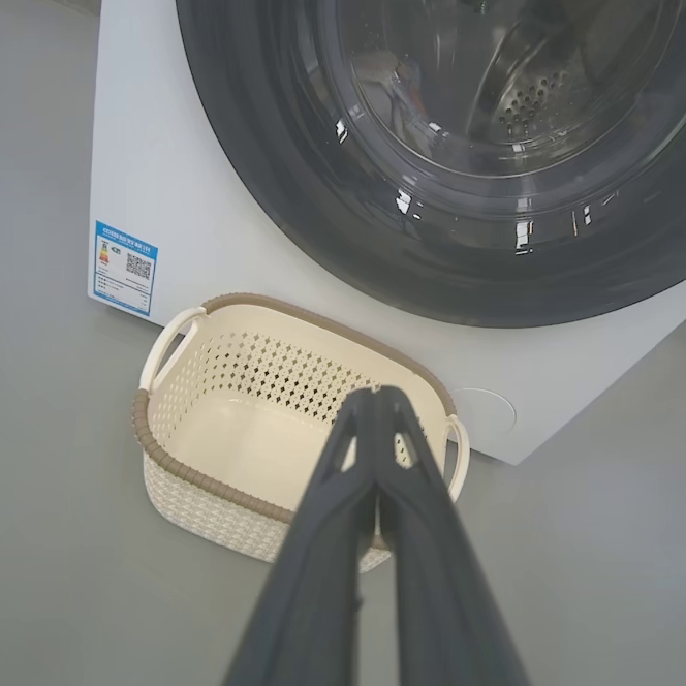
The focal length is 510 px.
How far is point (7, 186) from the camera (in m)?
0.63
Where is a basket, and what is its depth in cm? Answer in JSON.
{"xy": [237, 406], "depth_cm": 55.6}
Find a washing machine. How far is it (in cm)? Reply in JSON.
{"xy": [475, 148], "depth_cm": 42.6}
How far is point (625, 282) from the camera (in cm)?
41.1
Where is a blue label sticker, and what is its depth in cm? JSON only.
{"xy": [122, 253], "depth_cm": 50.2}
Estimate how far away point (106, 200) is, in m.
0.46
